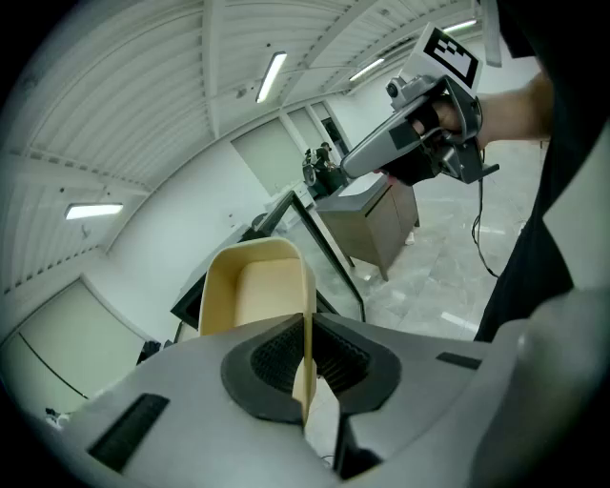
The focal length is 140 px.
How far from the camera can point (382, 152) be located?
11.2 centimetres

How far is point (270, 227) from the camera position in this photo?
1.405 feet

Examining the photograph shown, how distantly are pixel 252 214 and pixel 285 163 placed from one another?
1.761m

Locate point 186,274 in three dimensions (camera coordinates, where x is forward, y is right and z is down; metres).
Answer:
(2.976, -3.036, 0.795)

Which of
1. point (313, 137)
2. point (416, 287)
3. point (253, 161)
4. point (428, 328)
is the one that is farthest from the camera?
point (313, 137)

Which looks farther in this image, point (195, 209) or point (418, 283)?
point (195, 209)

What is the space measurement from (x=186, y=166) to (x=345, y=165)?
4177 mm

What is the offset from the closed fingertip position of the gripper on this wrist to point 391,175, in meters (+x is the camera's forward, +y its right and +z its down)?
(0.036, 0.091, -0.133)

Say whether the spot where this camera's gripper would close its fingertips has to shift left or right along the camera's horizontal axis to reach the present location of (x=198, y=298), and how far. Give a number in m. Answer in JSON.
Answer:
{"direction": "left", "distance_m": 0.368}

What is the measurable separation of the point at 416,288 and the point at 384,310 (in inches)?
12.48

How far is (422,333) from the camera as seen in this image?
2.305 feet

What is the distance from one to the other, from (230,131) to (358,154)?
4.187 metres

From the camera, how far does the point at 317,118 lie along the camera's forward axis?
3662 mm

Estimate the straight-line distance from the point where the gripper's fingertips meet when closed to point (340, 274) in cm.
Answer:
86.4

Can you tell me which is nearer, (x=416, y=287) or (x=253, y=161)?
(x=416, y=287)

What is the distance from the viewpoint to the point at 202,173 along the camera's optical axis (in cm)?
281.0

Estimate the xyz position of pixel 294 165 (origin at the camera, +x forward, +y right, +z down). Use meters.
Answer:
(3.900, -0.368, -2.294)

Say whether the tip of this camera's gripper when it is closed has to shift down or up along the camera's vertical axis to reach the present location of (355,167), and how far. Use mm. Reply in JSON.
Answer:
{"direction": "up", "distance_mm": 130}

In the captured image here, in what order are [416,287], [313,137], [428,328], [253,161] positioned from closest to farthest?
[428,328] < [416,287] < [253,161] < [313,137]

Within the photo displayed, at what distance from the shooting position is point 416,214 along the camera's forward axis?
1.293 meters

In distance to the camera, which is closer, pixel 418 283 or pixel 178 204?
pixel 418 283

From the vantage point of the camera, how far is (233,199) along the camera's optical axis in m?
3.286

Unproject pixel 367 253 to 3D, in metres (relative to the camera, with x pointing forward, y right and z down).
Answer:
(1.113, 0.492, 0.077)

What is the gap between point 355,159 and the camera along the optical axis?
0.413ft

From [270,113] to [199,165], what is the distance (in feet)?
7.939

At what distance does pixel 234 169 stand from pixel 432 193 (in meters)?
4.057

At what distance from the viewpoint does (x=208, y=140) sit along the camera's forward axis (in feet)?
8.416
